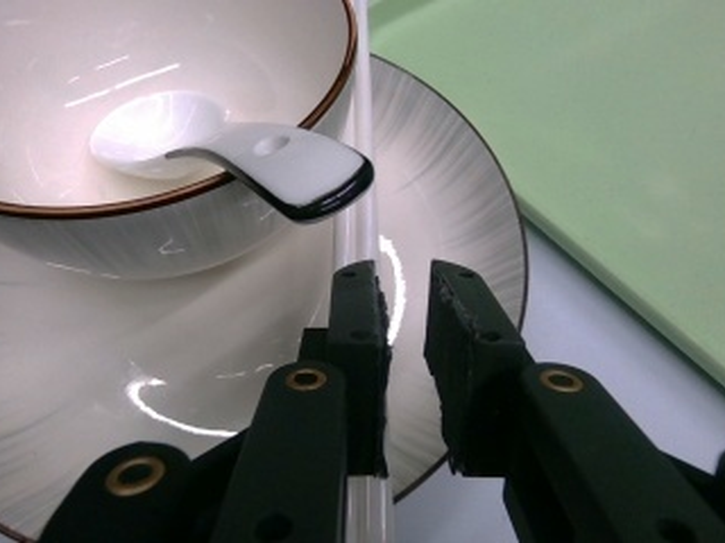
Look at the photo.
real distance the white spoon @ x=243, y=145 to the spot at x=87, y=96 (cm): 10
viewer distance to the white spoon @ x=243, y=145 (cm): 9
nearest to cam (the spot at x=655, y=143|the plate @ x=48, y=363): plate @ x=48, y=363
